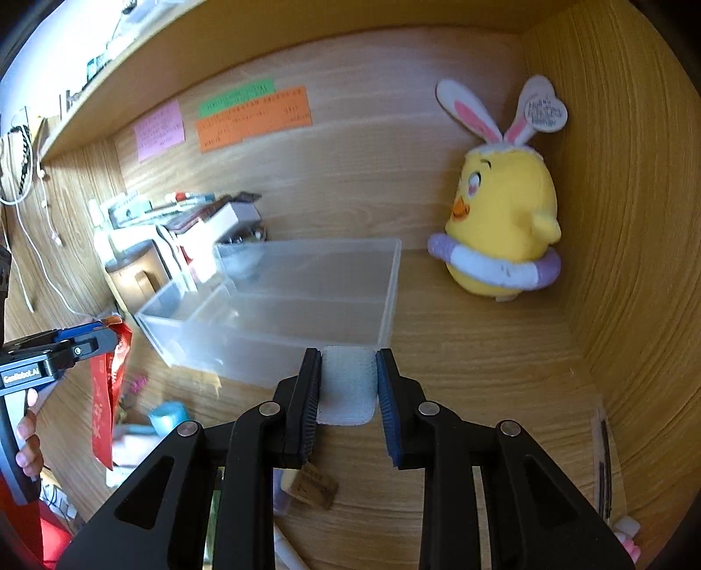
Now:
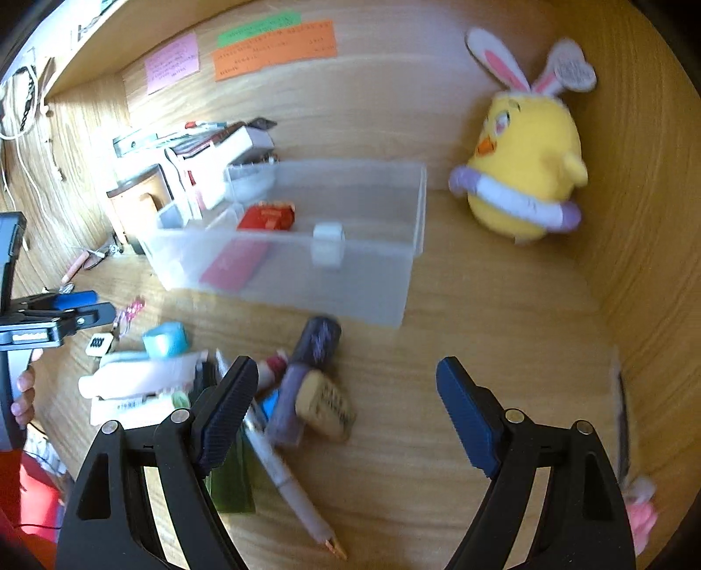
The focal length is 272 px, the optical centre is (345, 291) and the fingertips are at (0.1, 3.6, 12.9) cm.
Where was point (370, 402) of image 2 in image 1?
[351, 473]
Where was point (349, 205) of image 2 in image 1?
[330, 281]
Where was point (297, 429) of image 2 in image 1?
[285, 500]
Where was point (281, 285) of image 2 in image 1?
[269, 369]
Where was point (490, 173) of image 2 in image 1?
[464, 239]
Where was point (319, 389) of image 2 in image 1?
[300, 471]
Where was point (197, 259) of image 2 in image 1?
[194, 338]
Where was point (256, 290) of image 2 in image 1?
[247, 371]
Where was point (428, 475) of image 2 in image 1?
[403, 534]
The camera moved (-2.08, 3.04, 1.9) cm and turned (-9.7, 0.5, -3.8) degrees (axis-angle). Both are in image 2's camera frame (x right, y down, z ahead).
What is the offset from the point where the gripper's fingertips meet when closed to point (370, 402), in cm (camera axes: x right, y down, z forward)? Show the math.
In image 1: (351, 473)
Lens distortion: too large to triangulate
Depth ≈ 15.9 cm
Right of the camera ≈ 1.5 cm
Down from the camera ≈ 6.9 cm
Offset = (right, down, depth) - fingertips = (1.5, 6.9, 15.9) - (0.1, 3.6, 12.9) = (1.4, 3.3, 3.0) cm
If I closed now, would that point be between the fingertips? no
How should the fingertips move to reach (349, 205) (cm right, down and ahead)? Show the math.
In image 1: (330, 281)
Lens distortion: too large to triangulate
Depth ≈ 30.5 cm
Right of the camera ≈ 0.5 cm
Down from the camera ≈ -10.0 cm
Offset = (right, down, depth) - fingertips = (0.5, -10.0, 30.5) - (0.1, 3.6, 12.9) = (0.4, -13.6, 17.6) cm
If I closed now, would that point be between the fingertips? no
